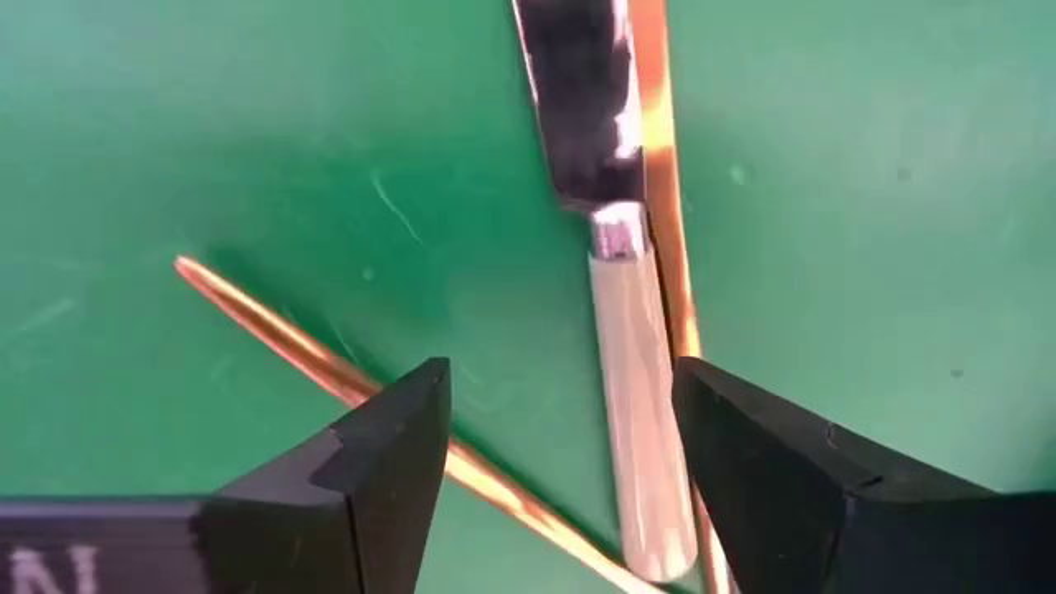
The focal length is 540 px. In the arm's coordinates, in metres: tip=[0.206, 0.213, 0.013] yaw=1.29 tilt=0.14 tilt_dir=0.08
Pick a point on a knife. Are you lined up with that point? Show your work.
Knife: pixel (614, 297)
Going straight down, the gripper lands at: (564, 339)
Error right in the picture ≈ 0.010 m
Error up in the picture ≈ 0.013 m
Picture right, in the arm's axes = (cos(yaw), sin(yaw)) = (cos(1.29), sin(1.29)) = (0.277, 0.961)
Picture up, in the arm's axes = (-sin(yaw), cos(yaw)) = (-0.961, 0.277)
Move = error right * picture right + error up * picture up = 0.010 * (0.277, 0.961) + 0.013 * (-0.961, 0.277) = (-0.010, 0.013) m
Goal = tip + move = (0.206, 0.213) + (-0.010, 0.013) = (0.196, 0.226) m
Length of the move = sqrt((-0.010)^2 + 0.013^2) = 0.016 m
Lined up (within 0.02 m)? 0.016 < 0.02, so yes
